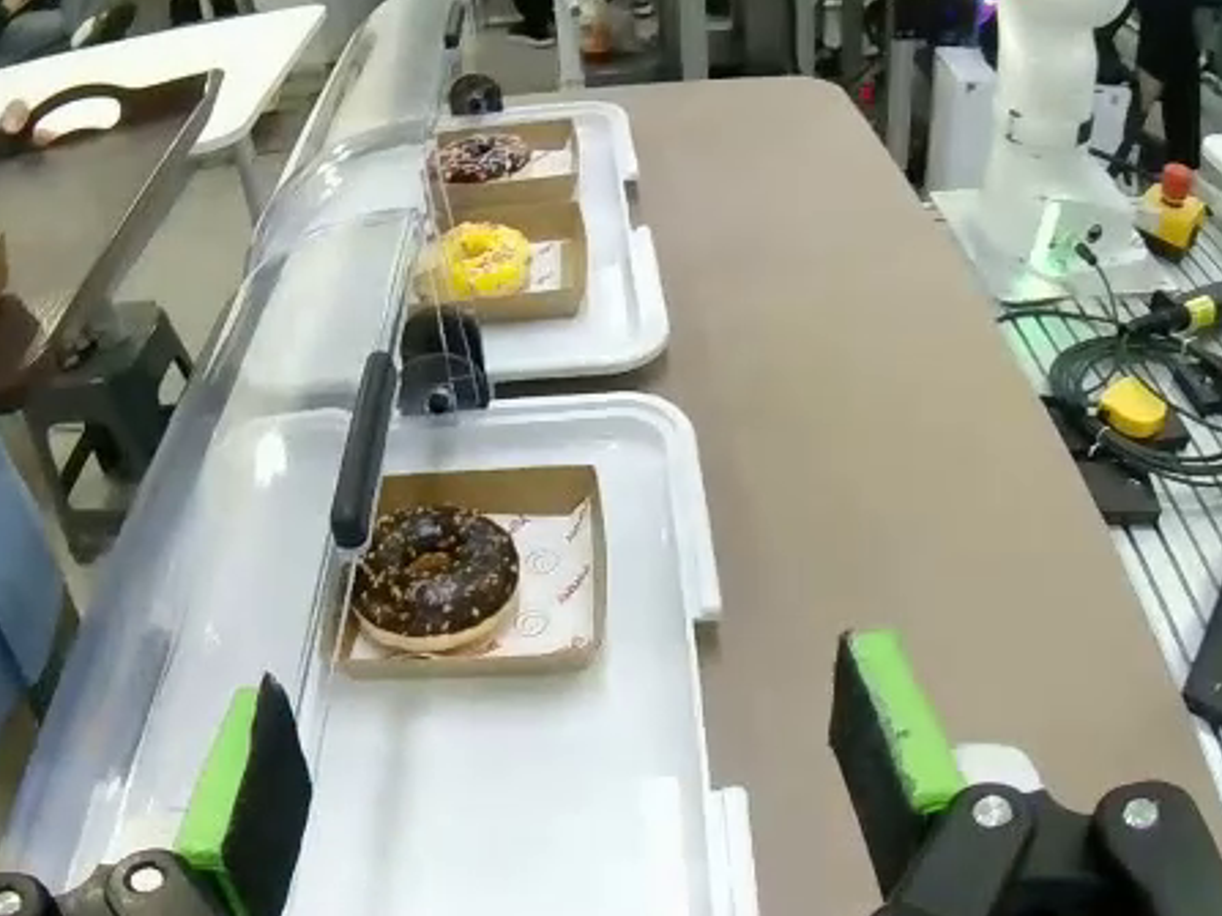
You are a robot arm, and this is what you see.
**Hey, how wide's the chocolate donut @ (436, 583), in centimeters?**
8.5 centimeters

